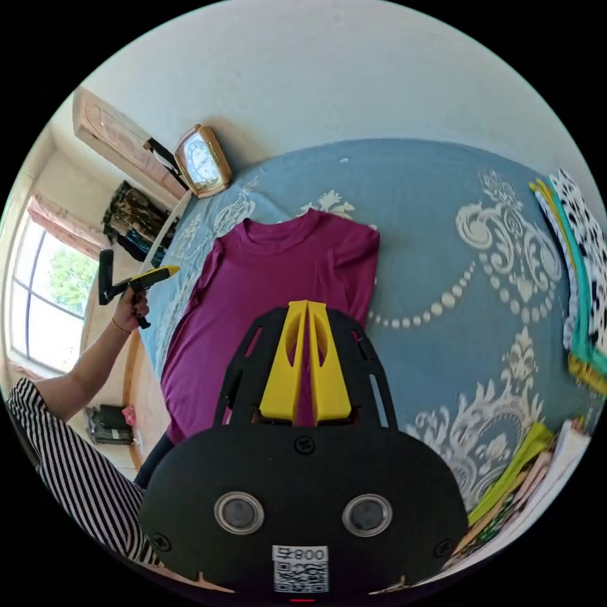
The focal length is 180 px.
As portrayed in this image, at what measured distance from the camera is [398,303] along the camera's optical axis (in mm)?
251

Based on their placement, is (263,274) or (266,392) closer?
(266,392)

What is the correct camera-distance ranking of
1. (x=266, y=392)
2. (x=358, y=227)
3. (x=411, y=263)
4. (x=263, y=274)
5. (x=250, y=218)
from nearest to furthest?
(x=266, y=392) < (x=411, y=263) < (x=358, y=227) < (x=263, y=274) < (x=250, y=218)

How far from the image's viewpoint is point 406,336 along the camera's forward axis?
0.756 feet

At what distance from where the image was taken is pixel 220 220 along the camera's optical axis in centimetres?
63.9

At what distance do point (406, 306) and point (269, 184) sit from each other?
605 millimetres

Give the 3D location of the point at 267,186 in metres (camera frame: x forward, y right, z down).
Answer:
(0.548, -0.138, -0.442)

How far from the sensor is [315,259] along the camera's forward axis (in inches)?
13.64

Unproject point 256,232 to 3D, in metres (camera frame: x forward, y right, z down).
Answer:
(0.461, -0.137, -0.214)

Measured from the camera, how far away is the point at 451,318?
0.205 metres

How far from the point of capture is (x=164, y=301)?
678 millimetres

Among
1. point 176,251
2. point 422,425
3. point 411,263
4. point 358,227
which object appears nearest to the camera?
point 422,425

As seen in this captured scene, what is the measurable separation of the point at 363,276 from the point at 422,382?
7.43 inches

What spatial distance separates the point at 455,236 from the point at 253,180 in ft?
2.487

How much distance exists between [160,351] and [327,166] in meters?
0.904

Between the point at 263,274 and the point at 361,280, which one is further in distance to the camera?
the point at 263,274

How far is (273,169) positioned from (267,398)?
79.6cm

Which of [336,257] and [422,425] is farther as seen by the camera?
[336,257]

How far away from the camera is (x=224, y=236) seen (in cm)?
55.1

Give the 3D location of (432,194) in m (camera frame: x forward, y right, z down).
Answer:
(0.265, 0.268, -0.238)

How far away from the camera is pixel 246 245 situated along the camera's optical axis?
46.8cm

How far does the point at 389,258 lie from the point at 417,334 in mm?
136

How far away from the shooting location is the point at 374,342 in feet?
0.822
